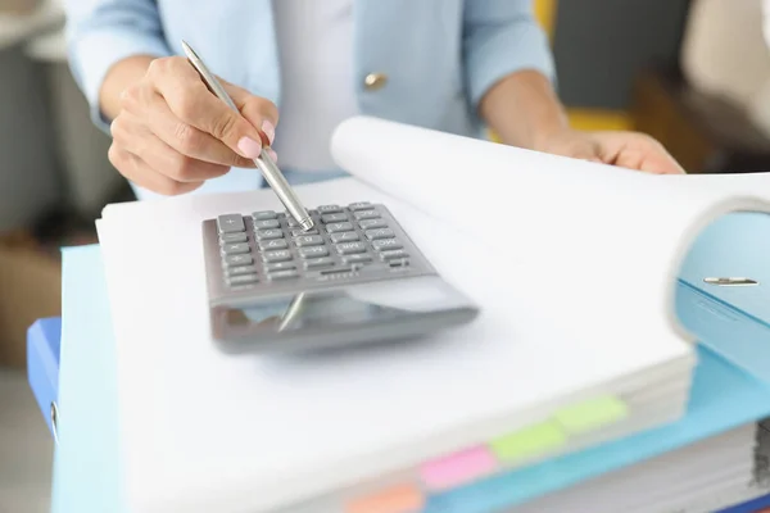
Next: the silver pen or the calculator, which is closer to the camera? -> Between the silver pen and the calculator, the one that comes first in depth is the calculator.
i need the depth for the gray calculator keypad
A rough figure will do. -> The distance between the lens and the gray calculator keypad is 54 cm.
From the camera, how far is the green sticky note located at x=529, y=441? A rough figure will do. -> Seen from the camera, the green sticky note located at x=529, y=441 lies at a depth of 44 cm.
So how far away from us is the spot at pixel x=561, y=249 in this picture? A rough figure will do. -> In camera coordinates, the spot at pixel x=561, y=249 has a depth of 54 cm.
